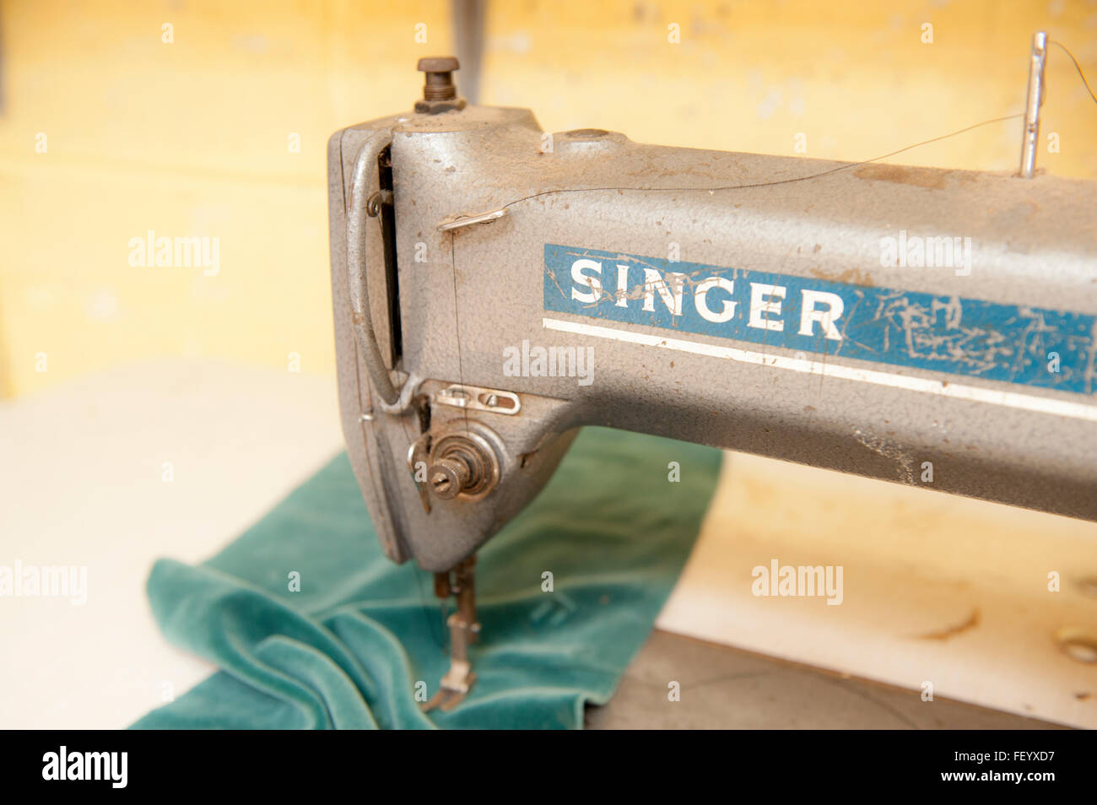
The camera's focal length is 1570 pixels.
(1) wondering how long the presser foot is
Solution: approximately 2.3 inches
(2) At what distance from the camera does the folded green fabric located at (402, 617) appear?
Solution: approximately 25.8 inches
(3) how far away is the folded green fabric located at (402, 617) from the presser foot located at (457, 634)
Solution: approximately 1.9 inches
